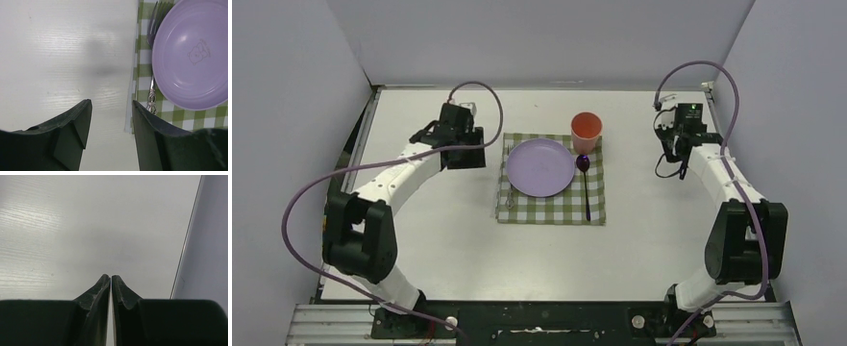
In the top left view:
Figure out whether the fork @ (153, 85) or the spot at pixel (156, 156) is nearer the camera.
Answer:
spot at pixel (156, 156)
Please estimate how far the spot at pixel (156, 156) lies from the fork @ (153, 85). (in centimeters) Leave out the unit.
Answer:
20.5
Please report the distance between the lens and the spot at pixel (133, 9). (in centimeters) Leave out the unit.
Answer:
22.0
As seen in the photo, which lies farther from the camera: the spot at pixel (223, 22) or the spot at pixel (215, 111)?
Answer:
spot at pixel (215, 111)
